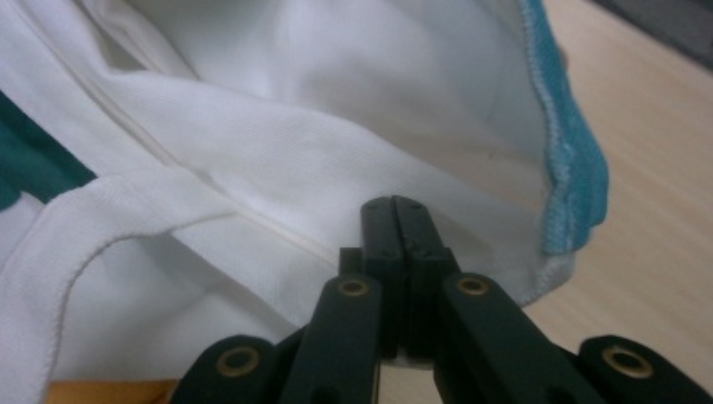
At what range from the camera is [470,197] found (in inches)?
5.85

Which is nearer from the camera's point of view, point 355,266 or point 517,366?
point 517,366

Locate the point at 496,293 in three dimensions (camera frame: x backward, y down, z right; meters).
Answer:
(-0.067, 0.017, 0.026)

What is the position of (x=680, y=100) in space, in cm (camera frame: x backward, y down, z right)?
(-28.0, -7.8, 25.0)

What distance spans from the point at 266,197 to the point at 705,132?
0.32m

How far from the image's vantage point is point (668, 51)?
300mm

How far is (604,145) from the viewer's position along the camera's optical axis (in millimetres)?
262

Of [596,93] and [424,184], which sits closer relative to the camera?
[424,184]

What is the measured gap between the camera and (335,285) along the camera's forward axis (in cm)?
7.0

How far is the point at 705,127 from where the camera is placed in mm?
272

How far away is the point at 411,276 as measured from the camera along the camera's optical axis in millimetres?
76

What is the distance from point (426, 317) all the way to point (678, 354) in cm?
22.8

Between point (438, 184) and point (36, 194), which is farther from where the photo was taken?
point (36, 194)

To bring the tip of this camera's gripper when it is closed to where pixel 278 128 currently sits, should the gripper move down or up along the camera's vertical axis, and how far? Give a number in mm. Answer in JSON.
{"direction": "up", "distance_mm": 35}

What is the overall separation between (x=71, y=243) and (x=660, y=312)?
0.974ft

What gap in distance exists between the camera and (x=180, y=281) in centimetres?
17.9

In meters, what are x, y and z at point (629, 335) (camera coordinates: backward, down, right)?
(-0.213, 0.079, 0.161)

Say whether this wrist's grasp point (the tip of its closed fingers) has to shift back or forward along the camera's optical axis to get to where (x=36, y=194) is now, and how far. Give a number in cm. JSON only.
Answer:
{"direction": "forward", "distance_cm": 10.6}

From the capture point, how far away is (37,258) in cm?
11.2

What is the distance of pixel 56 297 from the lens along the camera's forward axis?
104mm

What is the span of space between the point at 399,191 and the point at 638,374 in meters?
0.10

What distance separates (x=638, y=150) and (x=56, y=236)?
1.103 feet

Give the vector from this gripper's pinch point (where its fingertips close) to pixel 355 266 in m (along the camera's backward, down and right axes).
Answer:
(0.029, 0.008, -0.009)

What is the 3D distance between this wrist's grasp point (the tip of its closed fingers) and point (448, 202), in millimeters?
46

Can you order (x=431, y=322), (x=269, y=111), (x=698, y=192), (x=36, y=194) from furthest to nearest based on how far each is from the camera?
(x=698, y=192) → (x=36, y=194) → (x=269, y=111) → (x=431, y=322)

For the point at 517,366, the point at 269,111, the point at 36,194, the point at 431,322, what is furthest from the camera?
the point at 36,194

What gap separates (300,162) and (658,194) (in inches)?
9.95
